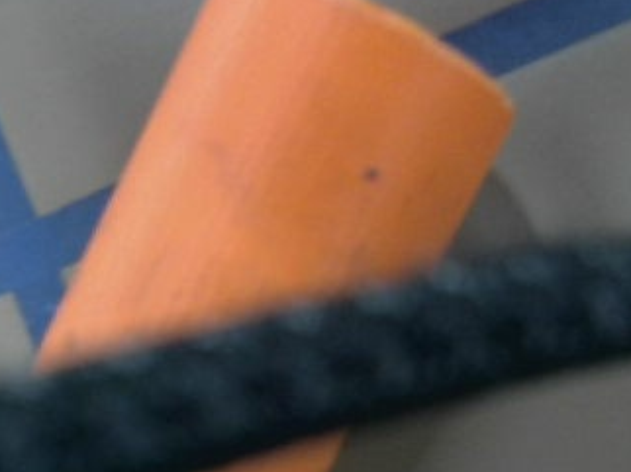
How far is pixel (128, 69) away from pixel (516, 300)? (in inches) about 3.2in
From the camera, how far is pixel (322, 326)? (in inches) about 5.0in
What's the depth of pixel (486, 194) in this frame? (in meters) about 0.160m
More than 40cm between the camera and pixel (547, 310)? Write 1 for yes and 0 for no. 0
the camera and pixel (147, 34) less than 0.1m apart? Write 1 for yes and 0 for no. 0
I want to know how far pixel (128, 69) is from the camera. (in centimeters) about 16.7cm
